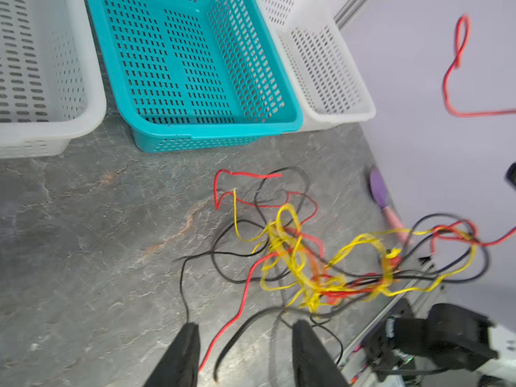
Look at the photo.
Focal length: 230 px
> compared to the teal basket near (202,88), is the white basket near (7,91) closer to or farther from the camera?
closer
> Which side of the image would the teal basket near (202,88) move toward on its way to the white basket near (7,91), the left or the right?
left
> robot gripper, avoid the teal basket near (202,88): which vertical image direction?
down
